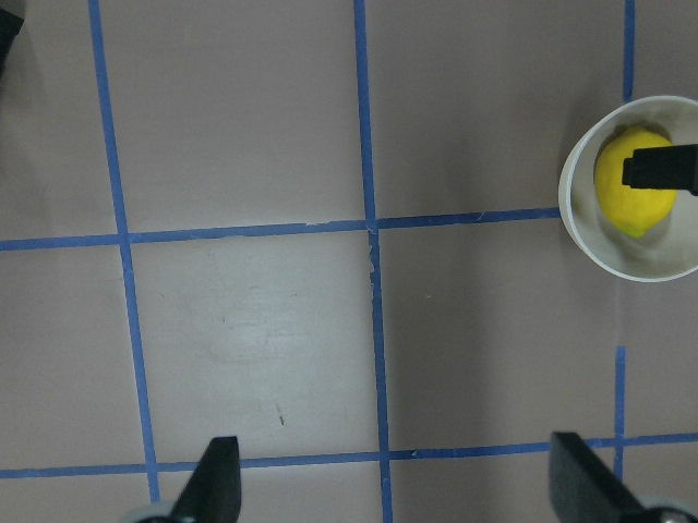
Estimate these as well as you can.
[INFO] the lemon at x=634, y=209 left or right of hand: right
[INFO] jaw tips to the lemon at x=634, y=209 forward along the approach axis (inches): 11
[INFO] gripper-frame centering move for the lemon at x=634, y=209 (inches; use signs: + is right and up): 9, 3
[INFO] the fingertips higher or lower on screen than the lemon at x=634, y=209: lower
